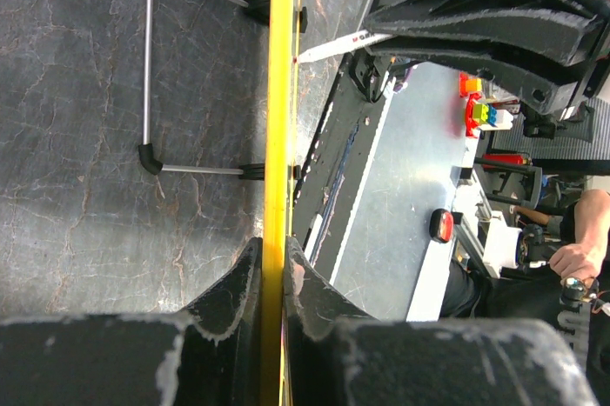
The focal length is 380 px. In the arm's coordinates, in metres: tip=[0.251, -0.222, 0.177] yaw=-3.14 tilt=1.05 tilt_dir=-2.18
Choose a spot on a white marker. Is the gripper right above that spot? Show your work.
White marker: pixel (358, 40)
Where the gripper would land: (102, 210)
Offset right in the picture ≈ 0.119 m
Offset up in the picture ≈ 0.114 m
Picture right, in the arm's axes = (cos(yaw), sin(yaw)) = (cos(-3.14), sin(-3.14)) = (-1.000, -0.002)
Picture up, in the arm's axes = (-sin(yaw), cos(yaw)) = (0.002, -1.000)
Move = offset right * picture right + offset up * picture up = 0.119 * (-1.000, -0.002) + 0.114 * (0.002, -1.000) = (-0.119, -0.114) m
Goal = tip + move = (0.251, -0.222) + (-0.119, -0.114) = (0.132, -0.336) m
Length of the move = sqrt((-0.119)^2 + (-0.114)^2) = 0.165 m
Lined up (within 0.02 m)? 0.165 >= 0.02, so no
